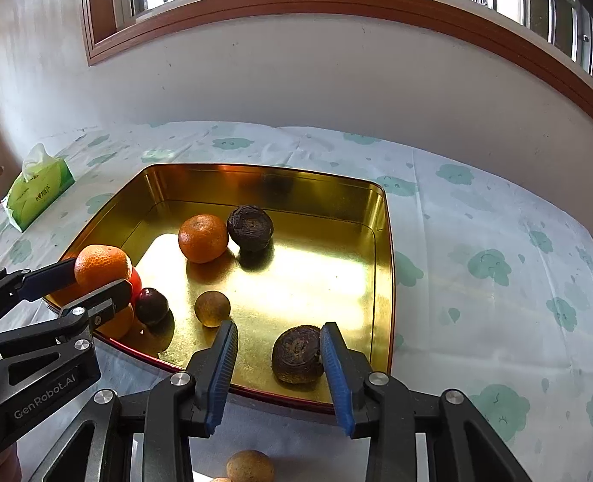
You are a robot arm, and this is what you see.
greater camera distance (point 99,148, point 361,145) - point 99,148
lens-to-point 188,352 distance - 15.4 cm
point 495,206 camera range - 29.1 cm
